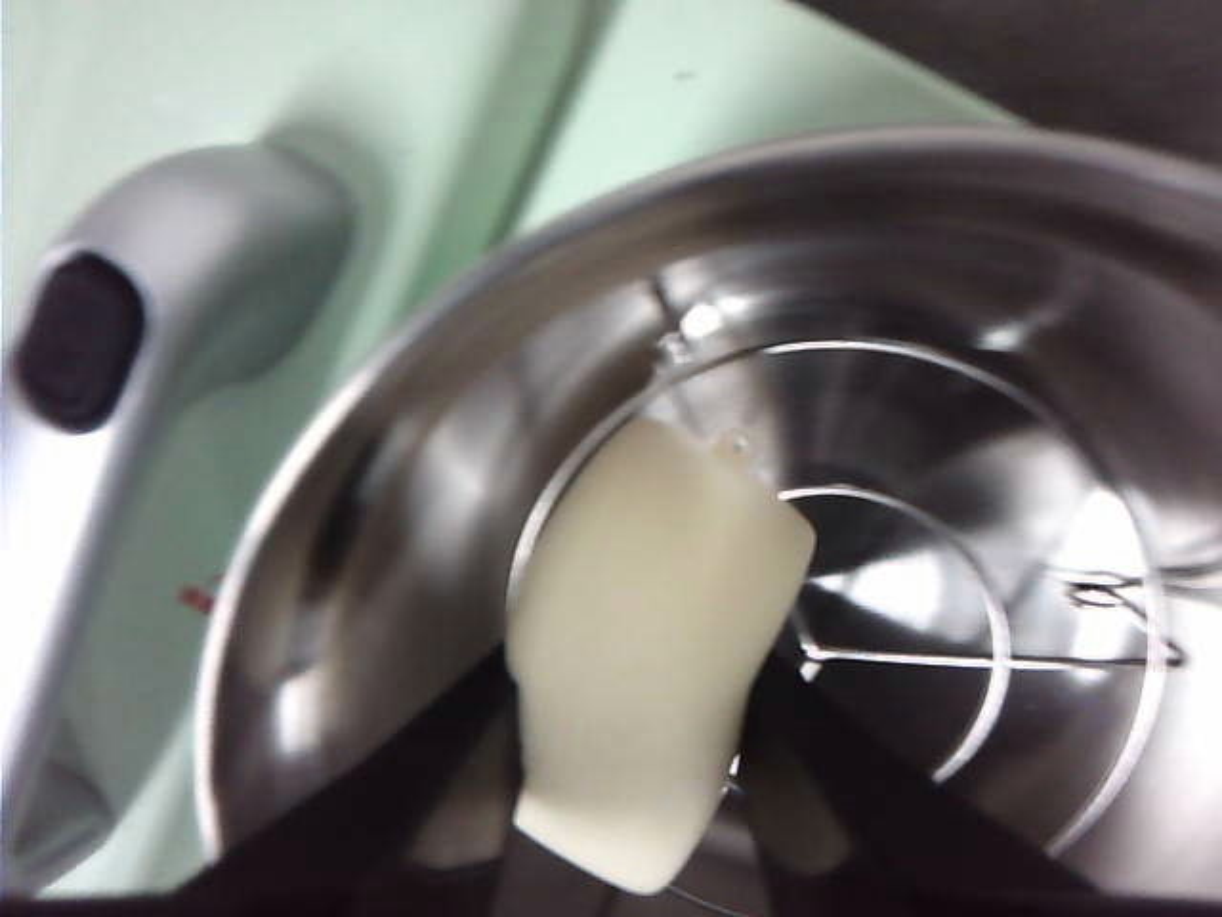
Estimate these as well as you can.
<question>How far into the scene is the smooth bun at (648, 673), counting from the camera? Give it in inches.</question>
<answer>roughly 4 in</answer>
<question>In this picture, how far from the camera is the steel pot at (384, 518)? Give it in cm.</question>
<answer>roughly 13 cm</answer>
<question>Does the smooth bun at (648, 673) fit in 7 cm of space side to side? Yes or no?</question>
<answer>yes</answer>
